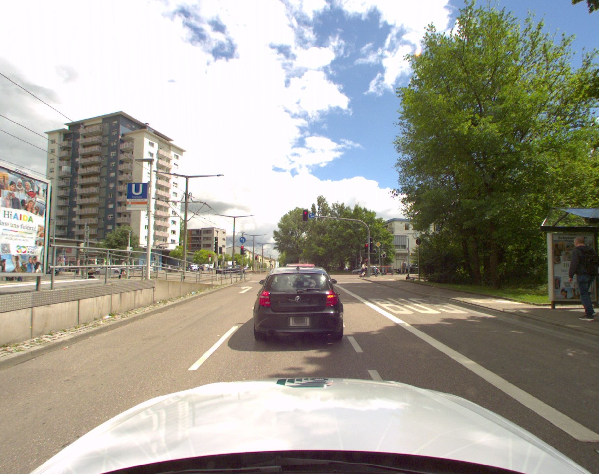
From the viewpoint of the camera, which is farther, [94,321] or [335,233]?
[335,233]

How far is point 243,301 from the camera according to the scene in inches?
472

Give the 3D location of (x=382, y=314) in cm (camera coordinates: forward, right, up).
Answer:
(878, 232, -216)

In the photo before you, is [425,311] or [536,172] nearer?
[425,311]

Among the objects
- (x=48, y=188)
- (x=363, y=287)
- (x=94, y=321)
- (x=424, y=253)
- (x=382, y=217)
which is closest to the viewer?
(x=48, y=188)

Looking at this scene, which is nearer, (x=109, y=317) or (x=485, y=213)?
(x=109, y=317)

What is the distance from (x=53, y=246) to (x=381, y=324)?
23.6 ft

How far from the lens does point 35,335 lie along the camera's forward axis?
5.73 meters

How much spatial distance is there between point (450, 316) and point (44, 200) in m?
9.67

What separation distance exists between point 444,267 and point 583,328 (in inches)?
559

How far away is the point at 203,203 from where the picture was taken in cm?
2978

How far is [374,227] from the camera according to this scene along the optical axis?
55.9m

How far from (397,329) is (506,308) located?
13.7 ft

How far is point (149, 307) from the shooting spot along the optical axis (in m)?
9.77

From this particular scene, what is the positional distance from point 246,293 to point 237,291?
1.53m

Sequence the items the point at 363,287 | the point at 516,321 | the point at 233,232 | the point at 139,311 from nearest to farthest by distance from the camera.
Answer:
1. the point at 516,321
2. the point at 139,311
3. the point at 363,287
4. the point at 233,232

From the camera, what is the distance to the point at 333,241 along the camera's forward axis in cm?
6272

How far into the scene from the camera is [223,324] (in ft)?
24.8

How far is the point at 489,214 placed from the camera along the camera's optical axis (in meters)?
12.6

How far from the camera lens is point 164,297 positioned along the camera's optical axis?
37.3 feet

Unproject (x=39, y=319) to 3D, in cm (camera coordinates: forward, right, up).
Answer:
(585, -487, -153)

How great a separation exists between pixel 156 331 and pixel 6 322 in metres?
2.50

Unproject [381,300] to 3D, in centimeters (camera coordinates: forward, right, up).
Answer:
(1230, 322, -246)
